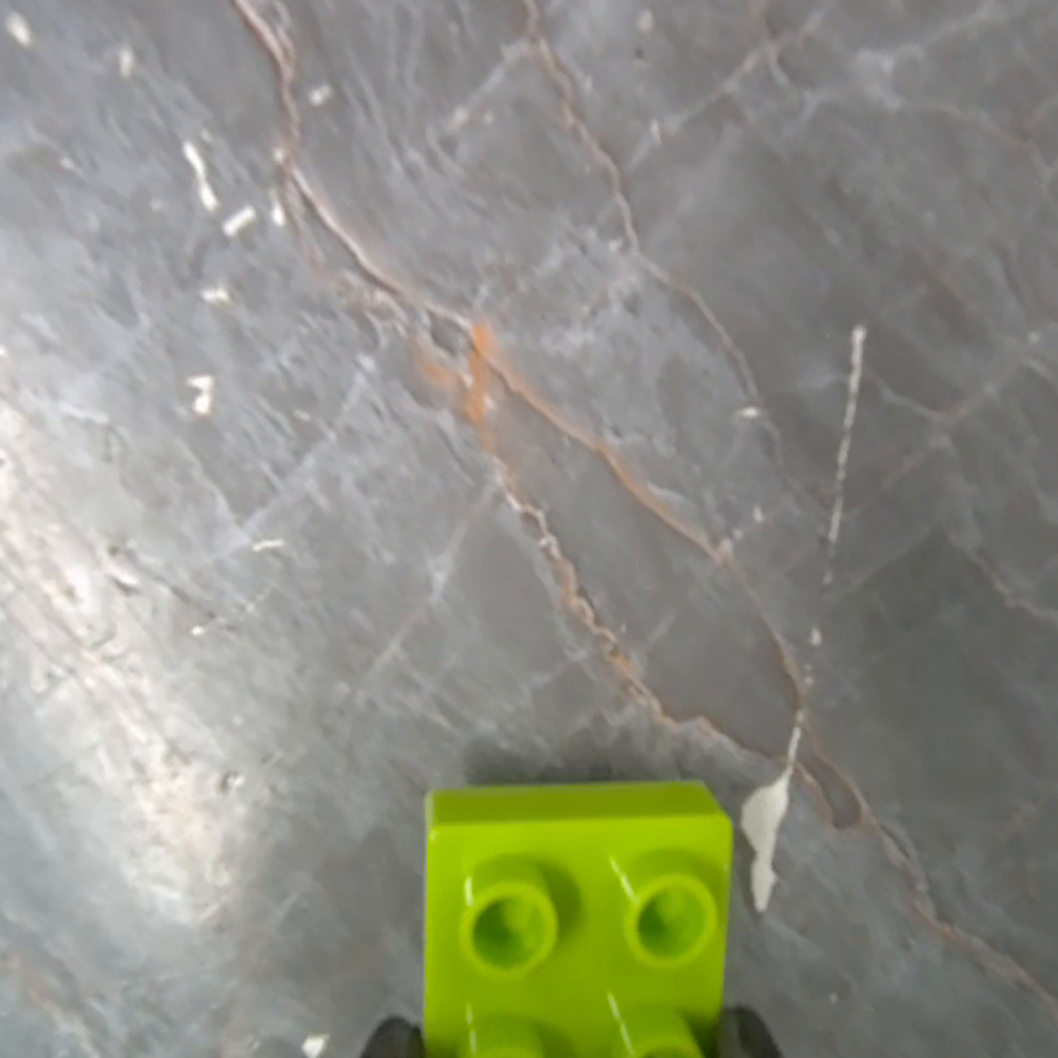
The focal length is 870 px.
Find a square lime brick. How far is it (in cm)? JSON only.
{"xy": [576, 881], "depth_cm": 8.8}
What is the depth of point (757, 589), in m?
0.105
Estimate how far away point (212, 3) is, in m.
0.091
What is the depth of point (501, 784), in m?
0.104
